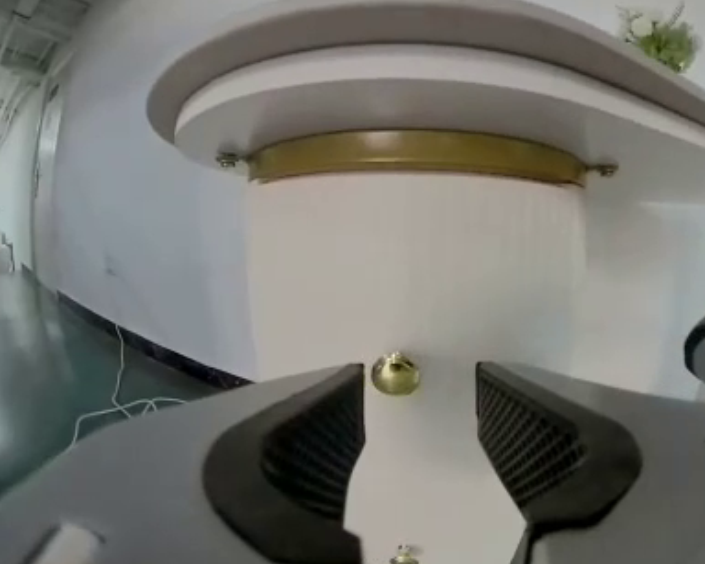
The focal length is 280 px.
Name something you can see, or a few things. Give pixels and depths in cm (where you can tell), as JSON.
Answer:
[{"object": "overhanging round white counter", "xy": [443, 59], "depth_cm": 8.2}, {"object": "small plant", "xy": [660, 37]}]

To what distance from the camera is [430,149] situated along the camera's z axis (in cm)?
13.8

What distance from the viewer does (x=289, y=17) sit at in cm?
7.5

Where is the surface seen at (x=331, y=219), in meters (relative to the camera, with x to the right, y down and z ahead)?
(-0.014, -0.038, 0.169)

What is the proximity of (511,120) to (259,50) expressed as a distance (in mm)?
127

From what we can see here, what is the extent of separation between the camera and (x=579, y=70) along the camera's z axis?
0.239 ft

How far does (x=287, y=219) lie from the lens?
187 millimetres

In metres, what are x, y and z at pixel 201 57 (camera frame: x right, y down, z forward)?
(-0.078, -0.098, 0.101)

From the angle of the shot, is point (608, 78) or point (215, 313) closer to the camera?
point (608, 78)

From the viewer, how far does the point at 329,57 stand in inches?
3.62

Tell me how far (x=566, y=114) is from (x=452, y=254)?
0.100 metres

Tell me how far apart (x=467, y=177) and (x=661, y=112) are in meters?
0.128

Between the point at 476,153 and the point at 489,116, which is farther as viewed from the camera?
the point at 476,153

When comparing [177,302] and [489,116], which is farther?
[177,302]

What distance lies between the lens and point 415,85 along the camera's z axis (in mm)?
92

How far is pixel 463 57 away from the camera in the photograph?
80 millimetres

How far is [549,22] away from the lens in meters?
0.055

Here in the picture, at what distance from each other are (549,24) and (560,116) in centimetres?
5.3
